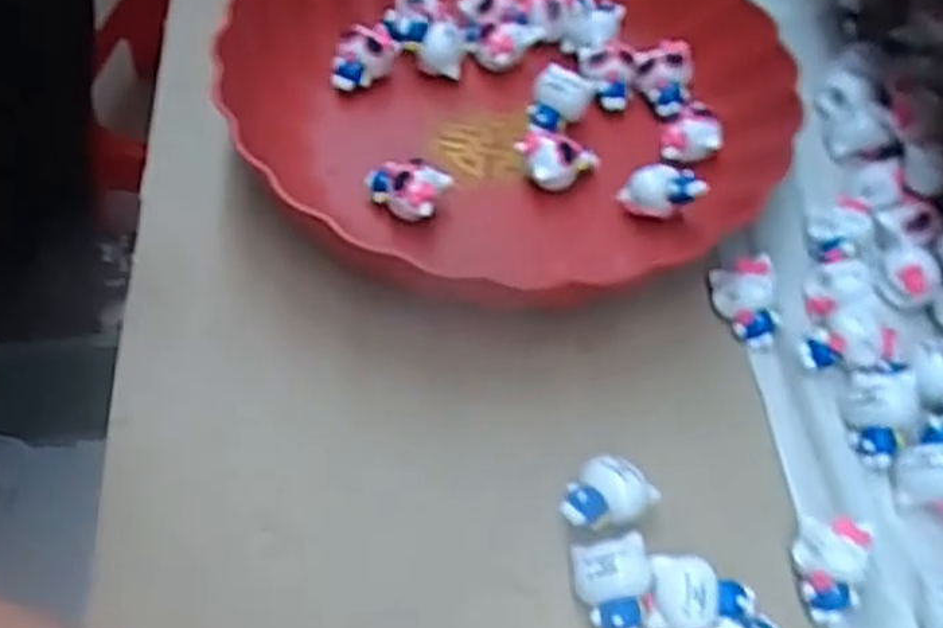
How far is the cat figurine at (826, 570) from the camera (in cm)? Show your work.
Endpoints: (833, 519), (832, 623)
Actual size ≈ 3.6 cm
Size in the image = √((833 − 832)² + (623 − 519)²) = 104 px
Focal length ≈ 960 px
Depth = focal length × actual size ÷ size in the image = 960 × 3.6 ÷ 104 = 33.2 cm
